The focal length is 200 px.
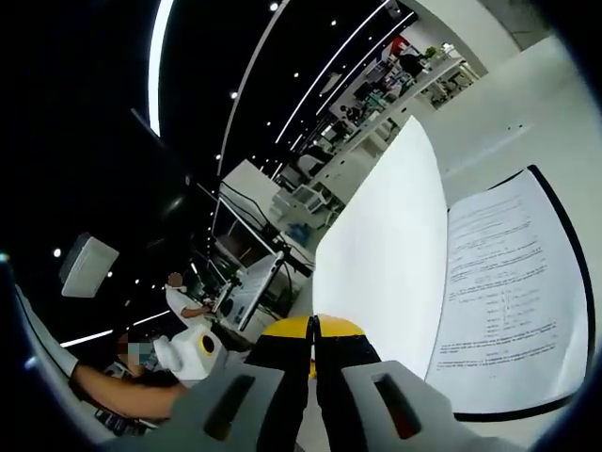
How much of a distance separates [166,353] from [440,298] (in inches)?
12.65

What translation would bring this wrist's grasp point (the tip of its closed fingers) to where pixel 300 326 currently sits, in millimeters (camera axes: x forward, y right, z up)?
(-29, -9, 11)

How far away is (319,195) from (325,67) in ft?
11.417

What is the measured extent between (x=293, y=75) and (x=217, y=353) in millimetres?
4617

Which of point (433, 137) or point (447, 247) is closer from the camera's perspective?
point (447, 247)

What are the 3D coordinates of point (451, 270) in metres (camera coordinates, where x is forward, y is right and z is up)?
(0.207, 0.184, -0.052)

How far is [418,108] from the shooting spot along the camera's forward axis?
1649 mm

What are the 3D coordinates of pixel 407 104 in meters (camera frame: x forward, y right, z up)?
(1.685, 1.092, 1.389)

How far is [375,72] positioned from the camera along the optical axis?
349.3 centimetres

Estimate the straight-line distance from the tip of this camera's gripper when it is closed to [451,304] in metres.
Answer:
0.170

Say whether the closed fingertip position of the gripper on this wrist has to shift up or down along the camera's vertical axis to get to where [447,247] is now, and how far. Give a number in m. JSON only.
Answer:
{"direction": "up", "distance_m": 0.038}

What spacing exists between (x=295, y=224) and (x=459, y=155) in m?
3.848

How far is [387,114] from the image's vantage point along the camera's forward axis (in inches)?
82.75

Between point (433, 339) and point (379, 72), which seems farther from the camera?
point (379, 72)

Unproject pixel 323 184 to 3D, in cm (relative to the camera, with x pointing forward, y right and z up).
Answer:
(309.1, 22.0, 73.3)

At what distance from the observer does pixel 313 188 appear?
11.125 feet

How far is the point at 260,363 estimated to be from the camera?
0.060 metres

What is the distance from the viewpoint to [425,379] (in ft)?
0.443

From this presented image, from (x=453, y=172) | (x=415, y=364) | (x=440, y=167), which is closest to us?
(x=415, y=364)

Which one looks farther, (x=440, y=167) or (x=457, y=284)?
(x=440, y=167)

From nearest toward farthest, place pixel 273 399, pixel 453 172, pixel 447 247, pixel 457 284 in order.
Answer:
pixel 273 399, pixel 457 284, pixel 447 247, pixel 453 172

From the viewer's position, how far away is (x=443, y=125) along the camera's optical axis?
519mm

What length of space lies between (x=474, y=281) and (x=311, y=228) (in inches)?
150.75

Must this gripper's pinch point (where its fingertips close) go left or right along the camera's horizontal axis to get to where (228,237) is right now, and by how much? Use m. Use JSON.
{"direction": "left", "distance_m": 0.307}

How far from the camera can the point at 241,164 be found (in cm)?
462.2

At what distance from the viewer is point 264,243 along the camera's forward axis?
562mm

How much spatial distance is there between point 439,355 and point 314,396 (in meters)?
0.215
